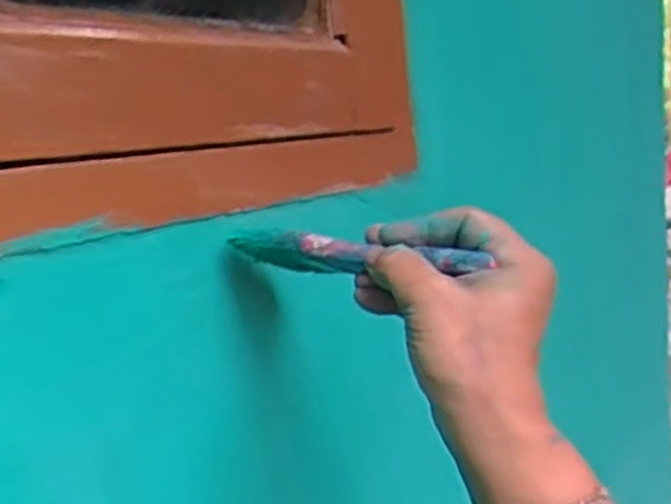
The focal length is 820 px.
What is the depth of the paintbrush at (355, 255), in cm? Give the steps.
Edge pixels: (229, 240), (492, 267)
Real size across the view ≈ 14.5 cm
Size in the image = √((492 - 229)² + (267 - 240)²) = 264 px
Distance = focal length · real size / size in the image = 820 · 14.5 / 264 = 45.0 cm
